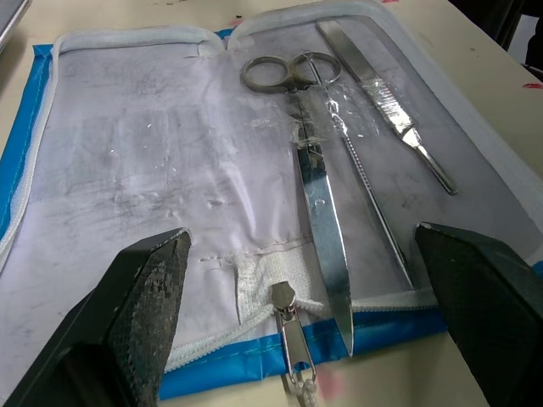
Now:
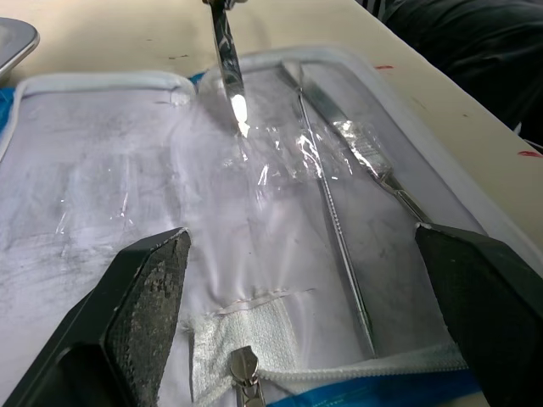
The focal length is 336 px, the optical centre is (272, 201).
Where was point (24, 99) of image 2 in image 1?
[61, 55]
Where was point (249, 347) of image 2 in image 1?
[286, 282]
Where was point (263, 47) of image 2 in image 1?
[290, 4]
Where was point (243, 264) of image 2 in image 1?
[277, 211]
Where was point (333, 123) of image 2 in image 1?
[362, 81]
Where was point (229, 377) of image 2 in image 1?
[271, 305]
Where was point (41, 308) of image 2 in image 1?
[102, 244]
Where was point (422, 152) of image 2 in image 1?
[446, 111]
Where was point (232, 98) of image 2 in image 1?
moved
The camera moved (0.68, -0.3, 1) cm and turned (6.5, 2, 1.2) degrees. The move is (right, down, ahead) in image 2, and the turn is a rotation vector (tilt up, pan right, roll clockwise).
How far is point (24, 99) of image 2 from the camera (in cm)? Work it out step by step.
Same point in image 1: (61, 55)
Lens distortion: too large to triangulate
Estimated depth ≈ 16.4 cm
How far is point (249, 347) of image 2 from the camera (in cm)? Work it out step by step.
Same point in image 1: (286, 282)
Lens distortion: small
With the camera's turn undone = (286, 282) rotated by (-6.5, -2, -1.2) degrees = (277, 323)
Shift in x = 277 - 249 = 28 px
Pixels from centre = 277 - 272 = 5 px
Depth = (focal length × move right - pixels from centre × move ahead) / shift = (336 × 0.68 - 5 × 1) / 28 = (228.48 - 5) / 28 = 223.48 / 28 = 8.0 cm
